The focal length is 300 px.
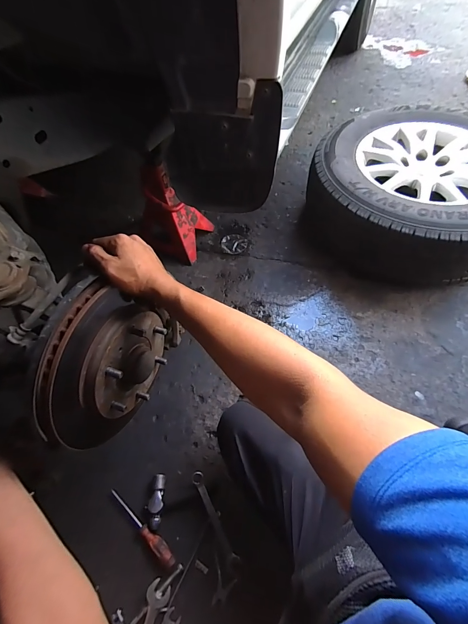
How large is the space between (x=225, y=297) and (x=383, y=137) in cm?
81.3

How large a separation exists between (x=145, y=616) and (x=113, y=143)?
1087 mm

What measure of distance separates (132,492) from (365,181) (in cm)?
109.8

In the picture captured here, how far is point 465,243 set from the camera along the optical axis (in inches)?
32.20

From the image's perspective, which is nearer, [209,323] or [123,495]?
[209,323]

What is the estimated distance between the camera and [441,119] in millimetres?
1072

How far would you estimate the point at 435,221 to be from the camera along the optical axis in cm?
82.6

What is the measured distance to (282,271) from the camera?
110.7cm

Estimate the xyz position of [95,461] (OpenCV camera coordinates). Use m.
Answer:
(-0.343, 0.369, 0.743)

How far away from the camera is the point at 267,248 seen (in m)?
1.169

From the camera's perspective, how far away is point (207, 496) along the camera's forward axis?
0.704 metres

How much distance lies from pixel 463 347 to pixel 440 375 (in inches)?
4.69

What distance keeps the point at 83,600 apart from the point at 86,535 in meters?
0.412

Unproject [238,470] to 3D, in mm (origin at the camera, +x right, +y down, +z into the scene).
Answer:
(8, 315, 597)

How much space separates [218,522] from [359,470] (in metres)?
0.625

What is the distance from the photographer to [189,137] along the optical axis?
63.6cm

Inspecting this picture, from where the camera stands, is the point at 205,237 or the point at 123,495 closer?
the point at 123,495

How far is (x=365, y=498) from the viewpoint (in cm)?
19.5

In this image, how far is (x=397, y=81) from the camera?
177.8 cm

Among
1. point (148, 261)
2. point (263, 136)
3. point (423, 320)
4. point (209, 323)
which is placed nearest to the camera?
point (209, 323)

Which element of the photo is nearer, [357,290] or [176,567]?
[176,567]

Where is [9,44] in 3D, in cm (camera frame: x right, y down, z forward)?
(-37.8, -45.1, 50.6)

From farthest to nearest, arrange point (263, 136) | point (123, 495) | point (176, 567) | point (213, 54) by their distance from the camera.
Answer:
1. point (123, 495)
2. point (176, 567)
3. point (263, 136)
4. point (213, 54)
